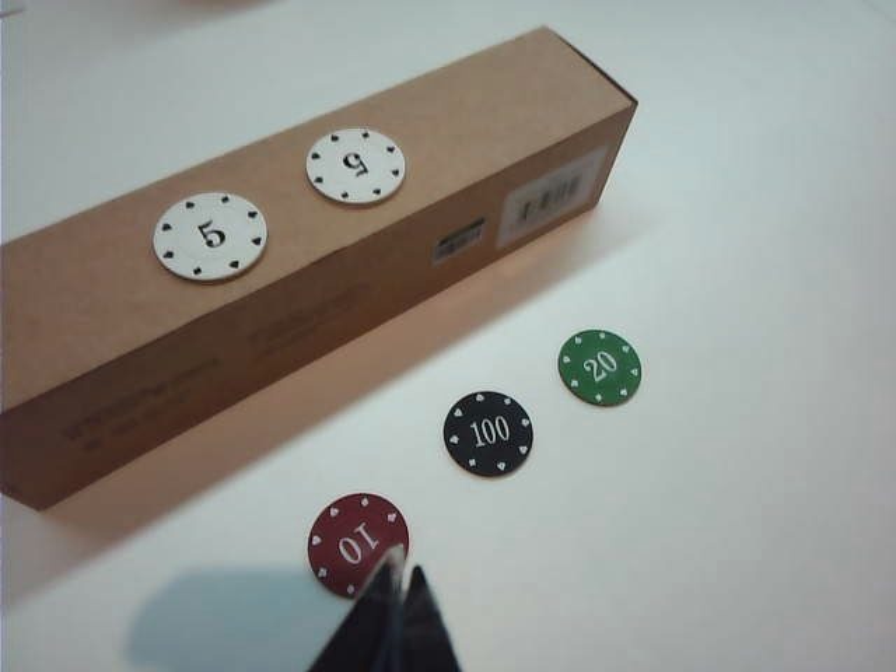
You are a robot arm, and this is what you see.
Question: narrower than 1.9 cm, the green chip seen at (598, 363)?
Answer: no

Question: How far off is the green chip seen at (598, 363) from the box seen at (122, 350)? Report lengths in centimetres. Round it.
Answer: Straight-line distance, the box seen at (122, 350) to the green chip seen at (598, 363): 19 cm.

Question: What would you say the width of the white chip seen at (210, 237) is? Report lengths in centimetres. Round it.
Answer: The physical width of the white chip seen at (210, 237) comes out to 4 cm.

